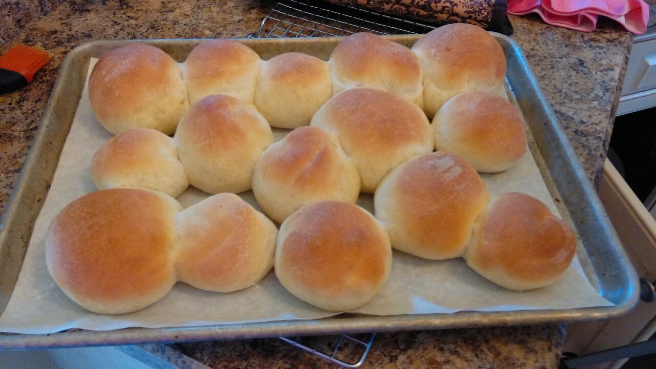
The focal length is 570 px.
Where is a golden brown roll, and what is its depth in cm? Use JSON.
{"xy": [114, 249], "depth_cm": 38.1}
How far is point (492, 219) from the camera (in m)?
0.408
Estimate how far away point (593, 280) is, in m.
0.412
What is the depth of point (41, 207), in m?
0.449
